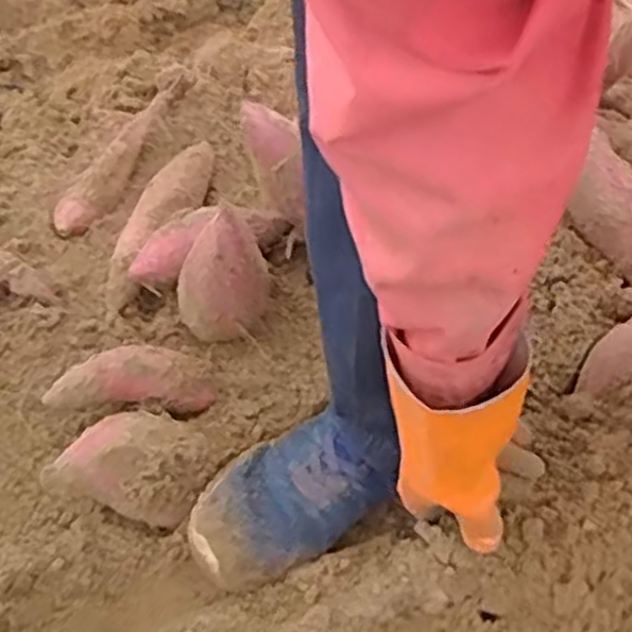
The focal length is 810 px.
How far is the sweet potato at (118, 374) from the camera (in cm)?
69.8
